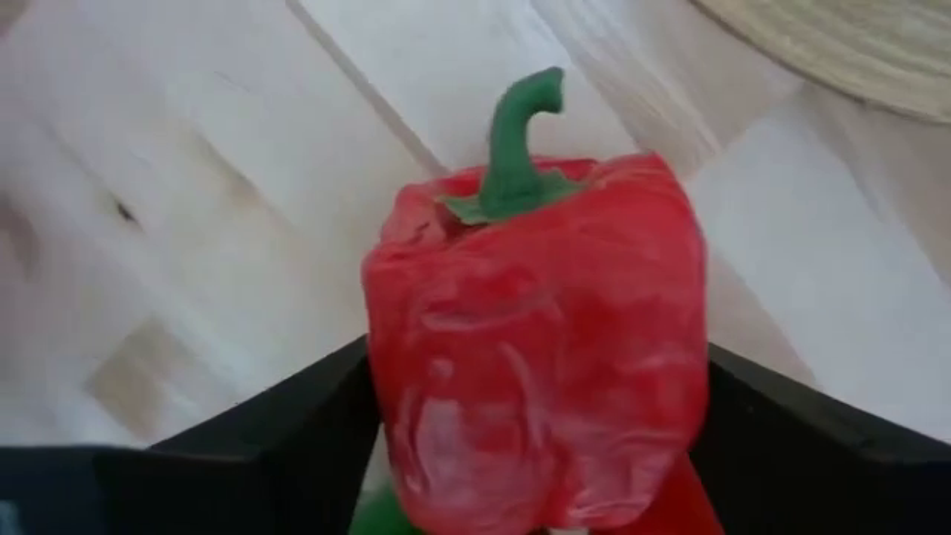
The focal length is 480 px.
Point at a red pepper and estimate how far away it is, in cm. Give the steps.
Location: (538, 349)
Edge pixels: (366, 300), (705, 300)
Span in pixels = 705 - 366 = 339 px
Physical span ≈ 5.7 cm
Depth = focal length · physical span / span in pixels = 480 · 5.7 / 339 = 8.1 cm
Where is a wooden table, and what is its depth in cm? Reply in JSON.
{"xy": [208, 193], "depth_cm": 13.9}
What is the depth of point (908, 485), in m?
0.051
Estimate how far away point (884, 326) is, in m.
0.149
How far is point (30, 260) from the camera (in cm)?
14.5
